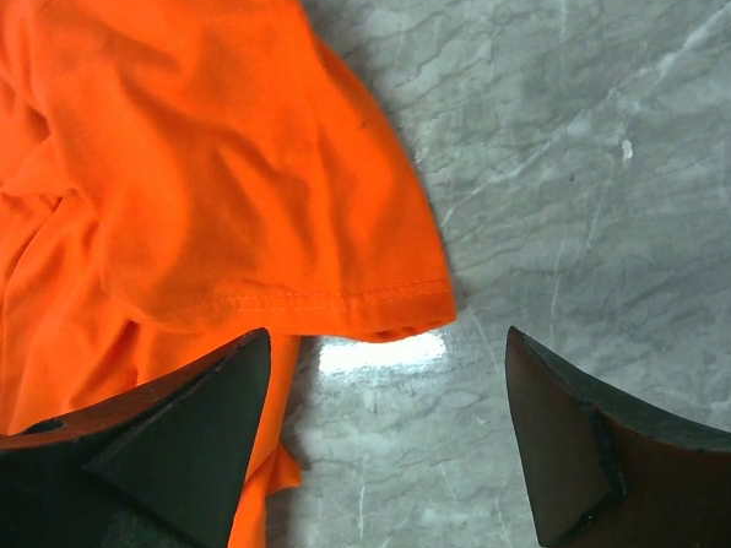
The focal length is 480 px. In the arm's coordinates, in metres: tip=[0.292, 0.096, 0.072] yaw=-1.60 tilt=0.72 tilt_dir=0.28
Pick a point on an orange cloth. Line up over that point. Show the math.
Orange cloth: at (209, 184)
Spot straight below the gripper: (423, 306)
Error right in the picture ≈ -0.073 m
Error up in the picture ≈ 0.049 m
Picture right, in the arm's axes = (cos(yaw), sin(yaw)) = (cos(-1.60), sin(-1.60)) = (-0.029, -1.000)
Picture up, in the arm's axes = (-sin(yaw), cos(yaw)) = (1.000, -0.029)
Move = error right · picture right + error up · picture up = -0.073 · (-0.029, -1.000) + 0.049 · (1.000, -0.029) = (0.051, 0.072) m
Target = tip + move = (0.292, 0.096) + (0.051, 0.072) = (0.343, 0.168) m
Length of the move = √(0.051² + 0.072²) = 0.088 m
Lined up before the move (within 0.02 m)? 0.088 ≥ 0.02, so no
